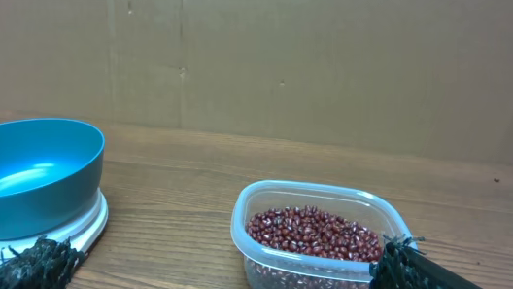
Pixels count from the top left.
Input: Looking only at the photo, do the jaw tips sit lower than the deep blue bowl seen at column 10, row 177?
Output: yes
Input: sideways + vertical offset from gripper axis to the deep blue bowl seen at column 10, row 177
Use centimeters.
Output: 26.2 centimeters to the left and 12.2 centimeters down
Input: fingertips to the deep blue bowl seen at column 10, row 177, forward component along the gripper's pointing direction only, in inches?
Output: 9.9 inches
